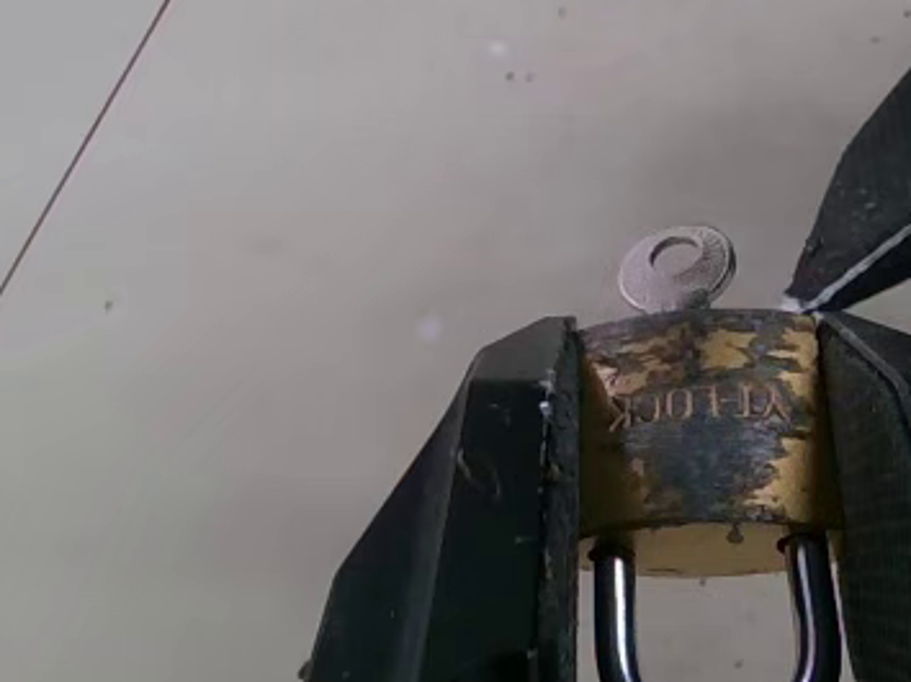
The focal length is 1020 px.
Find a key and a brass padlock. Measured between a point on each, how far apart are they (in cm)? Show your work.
Key: at (678, 271), depth ~ 10.7 cm
Brass padlock: at (698, 436), depth ~ 9.0 cm
Gap in the image plane ~ 1.5 cm
Depth gap = 10.7 - 9.0 = 1.7 cm
Straight-line distance = sqrt(gap in the image plane**2 + depth gap**2) = sqrt(1.5**2 + 1.7**2) = 2.3 cm
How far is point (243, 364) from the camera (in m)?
0.20
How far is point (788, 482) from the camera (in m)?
0.09
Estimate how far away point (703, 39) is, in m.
0.25
